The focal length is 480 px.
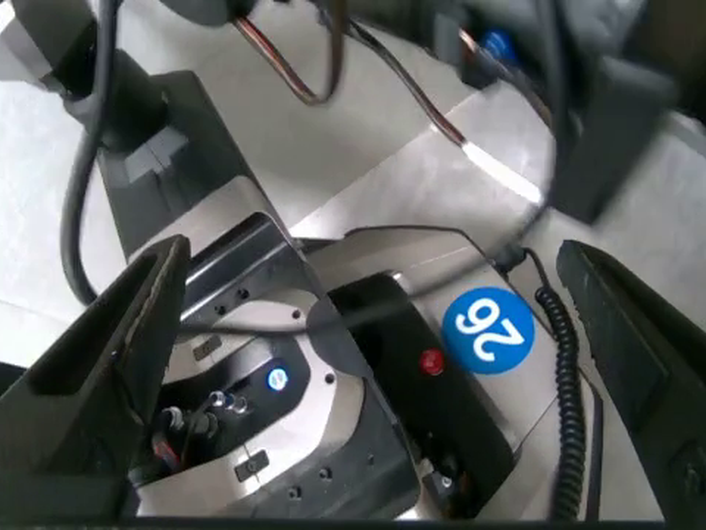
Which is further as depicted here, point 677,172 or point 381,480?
point 677,172

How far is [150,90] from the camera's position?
458 mm

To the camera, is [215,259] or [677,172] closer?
[215,259]

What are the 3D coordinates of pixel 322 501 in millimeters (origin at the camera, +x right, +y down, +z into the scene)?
(-21, 165, 332)

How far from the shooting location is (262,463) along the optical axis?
342 mm

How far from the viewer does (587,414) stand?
519mm

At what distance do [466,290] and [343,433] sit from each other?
27.2cm

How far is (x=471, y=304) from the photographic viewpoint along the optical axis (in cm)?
55.2

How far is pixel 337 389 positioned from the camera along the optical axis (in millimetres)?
348

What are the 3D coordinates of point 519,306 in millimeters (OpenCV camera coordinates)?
(189, 47, 543)

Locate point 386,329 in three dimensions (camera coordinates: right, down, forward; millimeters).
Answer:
(38, 73, 547)

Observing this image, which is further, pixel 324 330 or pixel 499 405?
pixel 499 405

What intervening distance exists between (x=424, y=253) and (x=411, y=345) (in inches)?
4.53

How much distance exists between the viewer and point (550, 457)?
511 mm

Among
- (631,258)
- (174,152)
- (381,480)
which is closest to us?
(381,480)

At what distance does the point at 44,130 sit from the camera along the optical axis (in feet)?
1.975

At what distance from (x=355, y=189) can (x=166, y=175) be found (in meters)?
0.519

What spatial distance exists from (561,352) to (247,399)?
0.340m

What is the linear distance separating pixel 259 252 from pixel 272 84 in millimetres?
414

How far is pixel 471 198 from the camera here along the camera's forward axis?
2.708 feet

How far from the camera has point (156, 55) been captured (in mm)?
622

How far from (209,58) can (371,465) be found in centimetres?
56.3

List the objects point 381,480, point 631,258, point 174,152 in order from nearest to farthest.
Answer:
1. point 381,480
2. point 174,152
3. point 631,258
